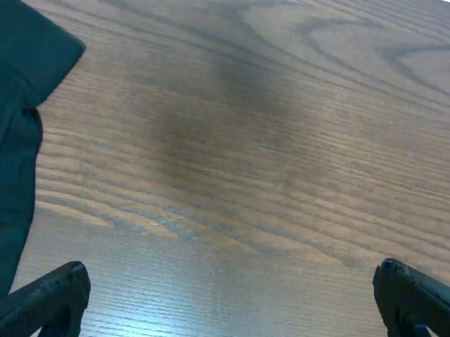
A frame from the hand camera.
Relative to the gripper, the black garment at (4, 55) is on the left.
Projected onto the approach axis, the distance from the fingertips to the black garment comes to 24.0 cm.
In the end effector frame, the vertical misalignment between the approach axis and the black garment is 4.3 cm up.
